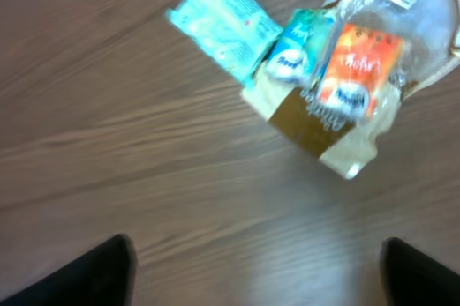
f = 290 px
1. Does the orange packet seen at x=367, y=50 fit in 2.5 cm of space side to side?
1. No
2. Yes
1
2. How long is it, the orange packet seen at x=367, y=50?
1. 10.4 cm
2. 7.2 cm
2
